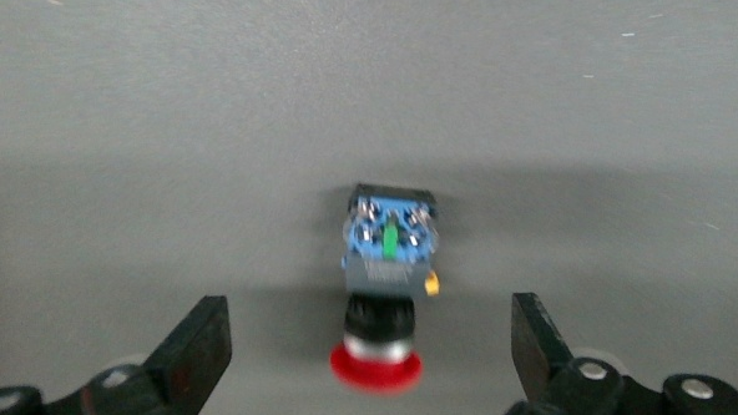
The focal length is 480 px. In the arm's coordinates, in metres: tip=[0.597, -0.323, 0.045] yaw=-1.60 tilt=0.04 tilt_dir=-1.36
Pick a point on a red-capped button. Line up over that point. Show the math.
Red-capped button: at (385, 290)
Where the gripper would land: (374, 296)
Gap right in the image ≈ 0.005 m
Gap up in the image ≈ 0.003 m
Image right, in the arm's axes = (cos(yaw), sin(yaw)) = (cos(-1.60), sin(-1.60)) = (-0.029, -1.000)
Image up, in the arm's axes = (-sin(yaw), cos(yaw)) = (1.000, -0.029)
Move = gap right × image right + gap up × image up = 0.005 × (-0.029, -1.000) + 0.003 × (1.000, -0.029) = (0.003, -0.005) m
Target = tip + move = (0.597, -0.323) + (0.003, -0.005) = (0.600, -0.328) m
Distance to move = √(0.003² + (-0.005)²) = 0.006 m
Lined up already (within 0.02 m)? 0.006 < 0.02, so yes
